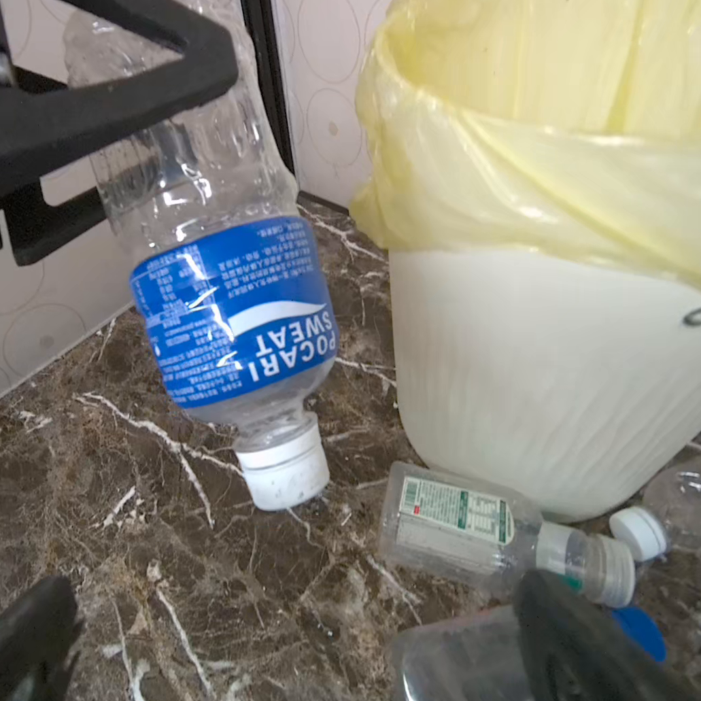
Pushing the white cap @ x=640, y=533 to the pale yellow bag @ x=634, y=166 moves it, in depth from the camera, closer
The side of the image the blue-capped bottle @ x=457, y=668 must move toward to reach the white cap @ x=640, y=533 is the right.
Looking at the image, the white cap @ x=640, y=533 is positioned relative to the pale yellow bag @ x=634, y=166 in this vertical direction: down.
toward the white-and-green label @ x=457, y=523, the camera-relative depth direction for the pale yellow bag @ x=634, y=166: farther
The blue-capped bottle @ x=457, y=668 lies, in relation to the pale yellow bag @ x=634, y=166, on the left side of it in the image.
